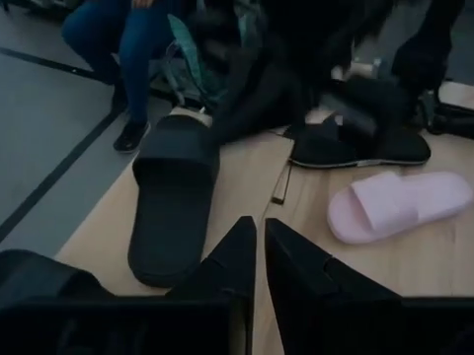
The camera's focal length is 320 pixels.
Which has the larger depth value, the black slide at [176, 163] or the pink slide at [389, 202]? the pink slide
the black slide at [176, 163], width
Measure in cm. 8.3 centimetres
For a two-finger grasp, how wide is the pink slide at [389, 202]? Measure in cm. 9.5 centimetres
